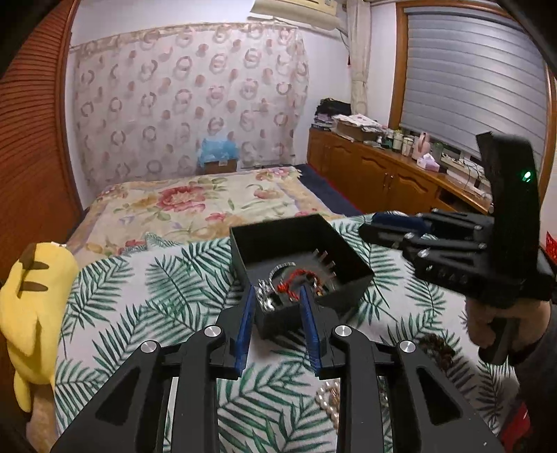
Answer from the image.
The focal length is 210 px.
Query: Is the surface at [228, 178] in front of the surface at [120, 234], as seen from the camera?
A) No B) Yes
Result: A) No
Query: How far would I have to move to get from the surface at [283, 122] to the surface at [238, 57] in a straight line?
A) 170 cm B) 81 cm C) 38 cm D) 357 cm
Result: B) 81 cm
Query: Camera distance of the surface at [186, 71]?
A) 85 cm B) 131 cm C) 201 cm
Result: B) 131 cm
